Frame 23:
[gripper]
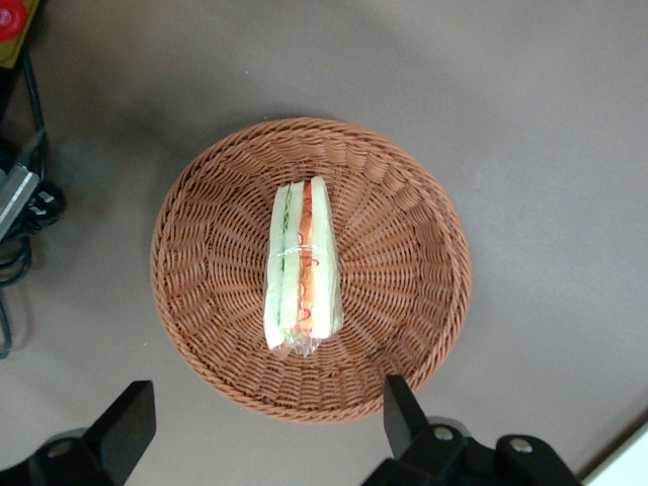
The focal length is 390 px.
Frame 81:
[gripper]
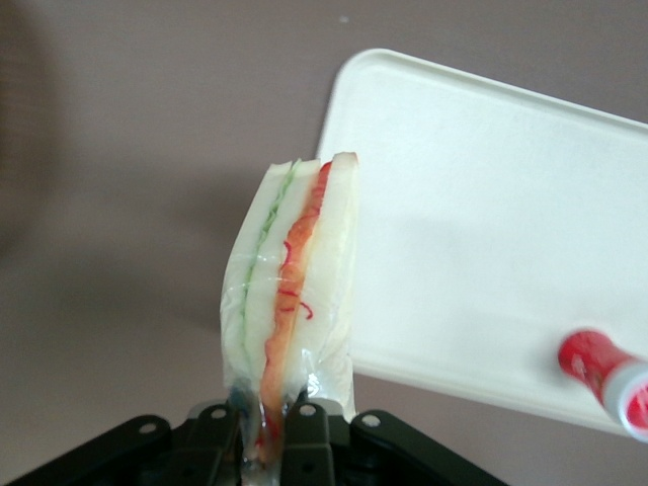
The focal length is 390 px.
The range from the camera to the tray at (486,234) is 0.34 m.
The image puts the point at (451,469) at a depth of 0.09 m.
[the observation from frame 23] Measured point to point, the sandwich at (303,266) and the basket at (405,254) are 0.12 m apart.
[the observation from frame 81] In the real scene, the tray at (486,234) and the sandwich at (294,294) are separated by 0.24 m, point to point.
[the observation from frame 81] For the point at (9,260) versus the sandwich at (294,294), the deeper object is the point at (9,260).
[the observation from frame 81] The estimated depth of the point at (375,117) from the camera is 0.32 m.
